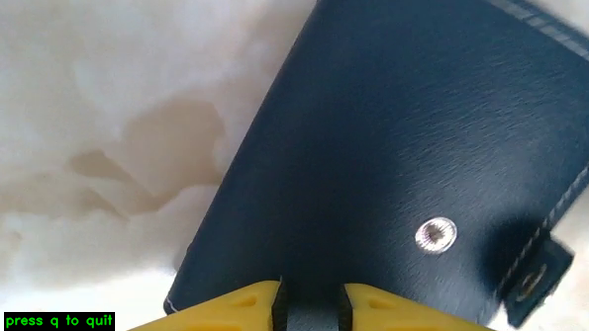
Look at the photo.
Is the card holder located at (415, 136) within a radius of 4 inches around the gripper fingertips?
yes
